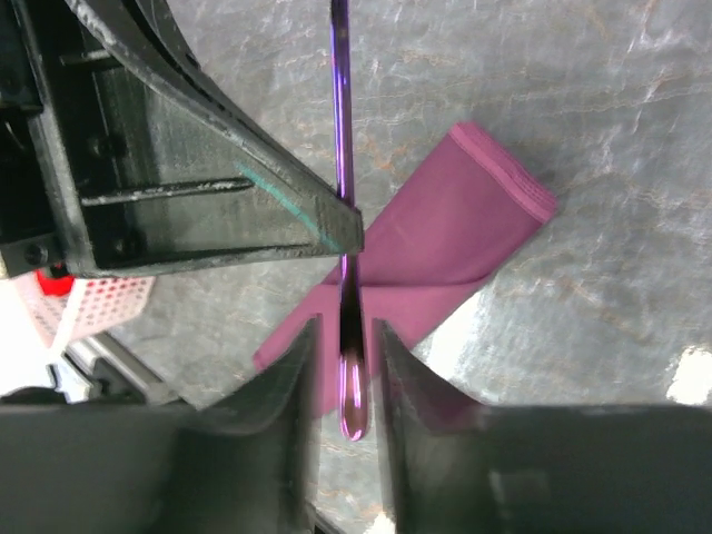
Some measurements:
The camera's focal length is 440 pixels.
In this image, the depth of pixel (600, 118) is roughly 26.1 centimetres.
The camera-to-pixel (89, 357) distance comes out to 59.0 centimetres.
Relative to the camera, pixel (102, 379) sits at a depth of 55.8 centimetres.
